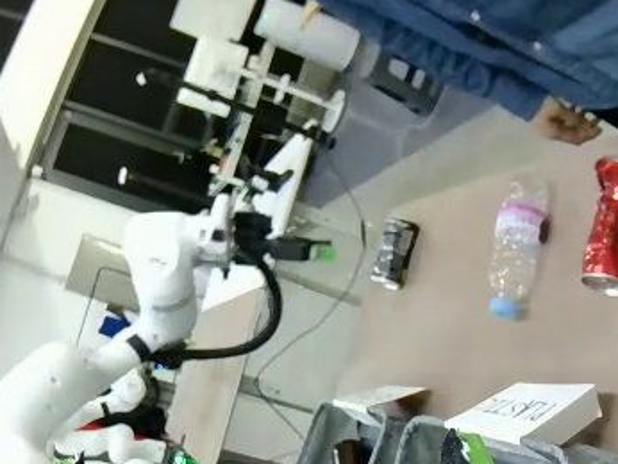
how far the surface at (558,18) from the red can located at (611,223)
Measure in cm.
21.8 cm.

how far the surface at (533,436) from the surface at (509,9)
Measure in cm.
40.9 cm.

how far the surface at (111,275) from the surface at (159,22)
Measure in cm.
213.4 cm.

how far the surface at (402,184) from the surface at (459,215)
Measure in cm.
259.1 cm.

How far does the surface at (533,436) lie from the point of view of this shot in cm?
51.0 cm.

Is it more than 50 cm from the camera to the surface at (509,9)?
Yes.

